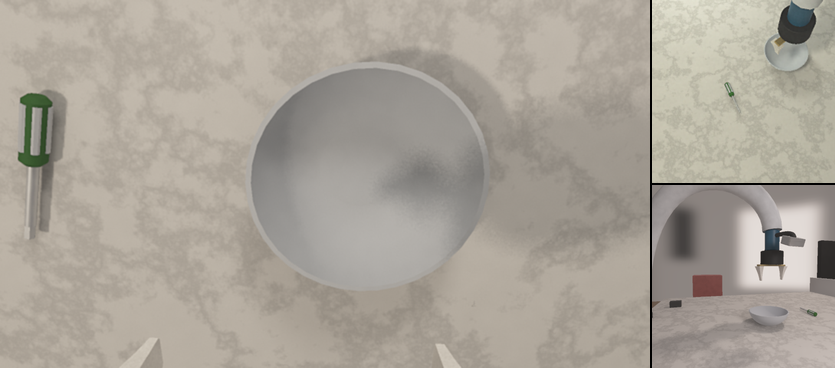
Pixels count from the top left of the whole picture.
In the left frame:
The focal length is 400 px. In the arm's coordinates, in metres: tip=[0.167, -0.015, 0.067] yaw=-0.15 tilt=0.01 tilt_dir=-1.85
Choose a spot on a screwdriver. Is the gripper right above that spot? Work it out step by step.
Screwdriver: at (34, 149)
Spot straight below the gripper: (314, 198)
Offset right in the image ~ -0.169 m
Offset up in the image ~ 0.032 m
Image right, in the arm's axes = (cos(yaw), sin(yaw)) = (cos(-0.15), sin(-0.15)) = (0.989, -0.149)
Image up, in the arm's axes = (-sin(yaw), cos(yaw)) = (0.149, 0.989)
Move = offset right * image right + offset up * image up = -0.169 * (0.989, -0.149) + 0.032 * (0.149, 0.989) = (-0.162, 0.057) m
Goal = tip + move = (0.167, -0.015) + (-0.162, 0.057) = (0.005, 0.042) m
Distance to move = sqrt((-0.162)**2 + 0.057**2) = 0.172 m
Lined up (within 0.02 m)? 0.172 >= 0.02, so no
